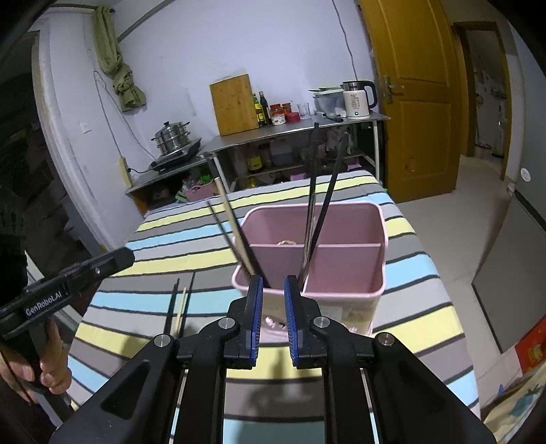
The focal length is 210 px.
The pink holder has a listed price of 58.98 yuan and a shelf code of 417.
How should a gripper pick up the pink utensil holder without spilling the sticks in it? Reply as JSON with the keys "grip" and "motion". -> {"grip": "hold it firmly by opposite outer walls, clear of the sticks", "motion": "lift slowly and keep it upright"}
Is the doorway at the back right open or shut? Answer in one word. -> Open
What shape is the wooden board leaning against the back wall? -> Roughly rectangular
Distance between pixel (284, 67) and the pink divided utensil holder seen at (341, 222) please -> 152.6 cm.
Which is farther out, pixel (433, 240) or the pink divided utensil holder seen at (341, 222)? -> Pixel (433, 240).
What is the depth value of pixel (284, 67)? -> 120.7 cm.
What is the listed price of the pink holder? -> The listed price of the pink holder is 58.98 yuan.
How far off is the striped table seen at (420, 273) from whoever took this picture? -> 25.5 cm.
